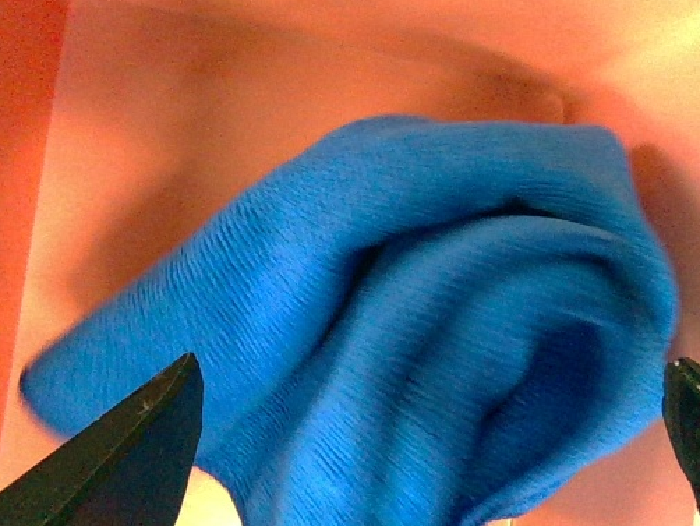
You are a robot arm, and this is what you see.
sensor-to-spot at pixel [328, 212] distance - 0.16 m.
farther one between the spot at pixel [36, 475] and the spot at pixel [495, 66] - The spot at pixel [495, 66].
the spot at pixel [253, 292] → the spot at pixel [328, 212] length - 0.03 m.
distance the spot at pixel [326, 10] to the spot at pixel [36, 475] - 0.20 m.
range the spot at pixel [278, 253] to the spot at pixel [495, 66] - 0.15 m.
